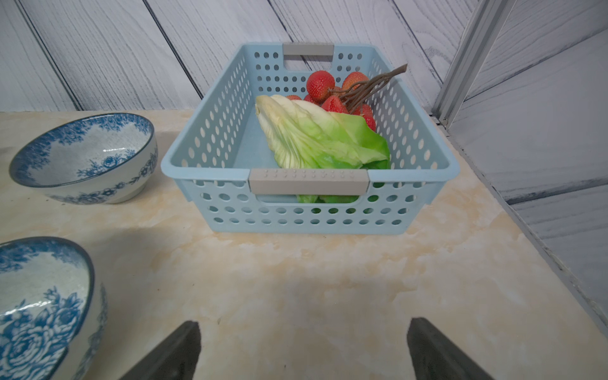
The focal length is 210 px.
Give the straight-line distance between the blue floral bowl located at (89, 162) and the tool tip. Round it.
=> 31 centimeters
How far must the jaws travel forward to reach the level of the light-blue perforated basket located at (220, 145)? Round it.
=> 16 centimeters
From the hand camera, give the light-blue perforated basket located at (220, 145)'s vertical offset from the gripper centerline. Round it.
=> 3 centimeters up
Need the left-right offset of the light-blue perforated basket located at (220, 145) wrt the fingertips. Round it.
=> 9 centimeters left
